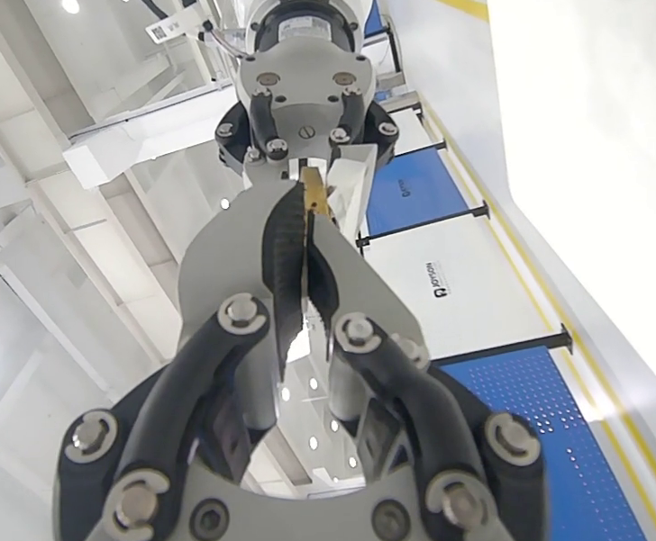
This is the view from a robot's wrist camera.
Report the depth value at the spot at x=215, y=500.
about 6.5 cm
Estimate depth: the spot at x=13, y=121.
about 337.2 cm
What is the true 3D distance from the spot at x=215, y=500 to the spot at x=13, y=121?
about 443.3 cm
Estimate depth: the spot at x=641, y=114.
about 34.0 cm
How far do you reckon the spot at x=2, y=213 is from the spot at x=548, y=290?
about 420.6 cm
